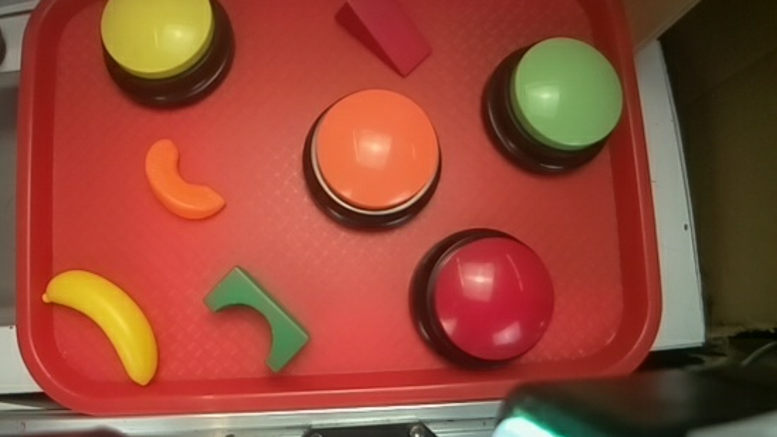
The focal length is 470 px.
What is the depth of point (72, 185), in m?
0.304
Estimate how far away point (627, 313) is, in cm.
29.8
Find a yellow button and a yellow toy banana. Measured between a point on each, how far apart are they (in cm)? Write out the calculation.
Yellow button: at (161, 33), depth ≈ 27.9 cm
Yellow toy banana: at (106, 321), depth ≈ 27.2 cm
Offset in the image plane ≈ 17.9 cm
Depth offset = 27.9 − 27.2 = 0.7 cm
Distance = √(offset in the image plane² + depth offset²) = √(17.9² + 0.7²) = 17.9 cm
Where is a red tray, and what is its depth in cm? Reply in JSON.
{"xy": [322, 386], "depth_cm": 28.7}
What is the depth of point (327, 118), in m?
0.276
